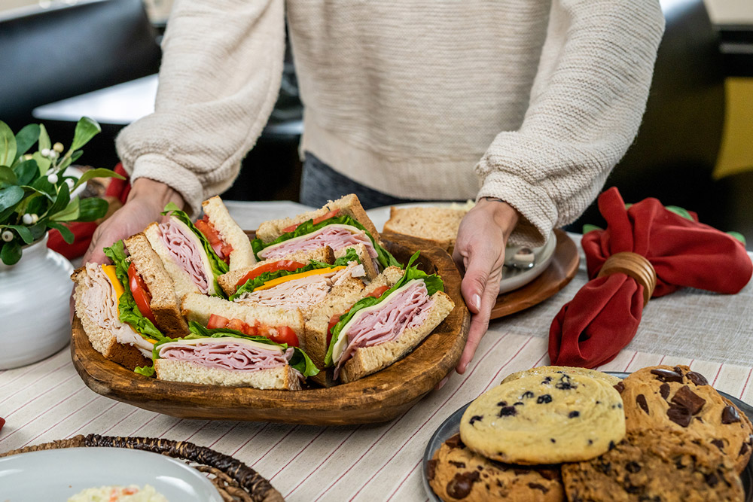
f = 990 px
What's the camera's distance to the carved wooden platter near [303, 402]? Reply in plain English. The estimated depth of the carved wooden platter near [303, 402] from the camera is 724 millimeters.
Say the depth of the white bread slice near [227, 375]. Reply in plain English. Judging by eye, the white bread slice near [227, 375] is 754 millimeters from the camera.
From the camera's point of view, which is nearer: the cookie near [544, 419] or the sandwich near [230, 360]? Reply in plain English. Depth-wise, of the cookie near [544, 419] and the sandwich near [230, 360], the nearer is the cookie.
What's the camera's distance to the spot at [205, 430]? Reply in plain English. The spot at [205, 430] appears at a camera distance of 829 millimeters.
I wonder if the spot at [141, 358] is further away from the camera than the spot at [224, 233]. no
Estimate the distance from the camera to the spot at [735, 385]. Reply in plain English. The depth of the spot at [735, 385] is 835 millimeters.
Estimate how far the sandwich near [230, 360] lies from the white bread slice near [227, 375] in the physical scene. Reply in plain English. The estimated distance from the sandwich near [230, 360] to the white bread slice near [227, 375] is 18 millimeters.
